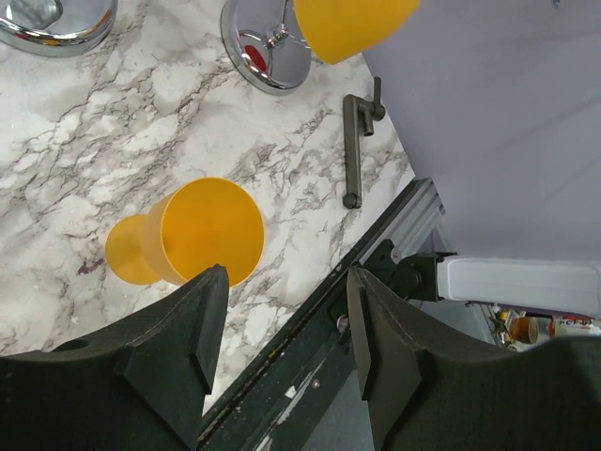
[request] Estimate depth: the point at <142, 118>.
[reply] About 15.8 inches
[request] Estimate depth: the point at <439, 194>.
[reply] About 31.4 inches
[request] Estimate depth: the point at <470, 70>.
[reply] About 24.3 inches
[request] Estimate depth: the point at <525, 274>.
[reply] About 16.6 inches
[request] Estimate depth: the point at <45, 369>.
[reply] About 1.8 inches
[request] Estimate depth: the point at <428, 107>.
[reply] About 27.4 inches
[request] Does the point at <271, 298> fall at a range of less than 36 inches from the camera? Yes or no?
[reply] Yes
